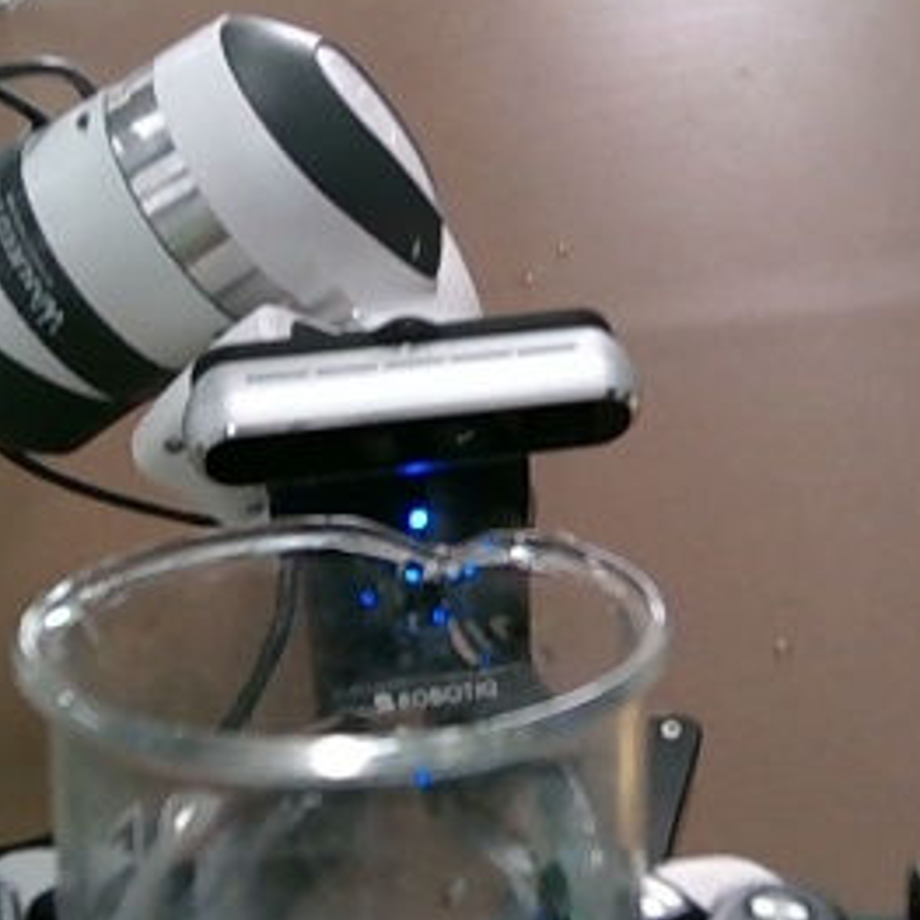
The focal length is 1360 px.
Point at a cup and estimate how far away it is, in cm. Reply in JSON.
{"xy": [355, 743], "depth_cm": 11.0}
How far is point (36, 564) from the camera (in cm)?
66.0
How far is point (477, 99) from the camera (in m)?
1.02
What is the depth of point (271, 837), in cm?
11.0
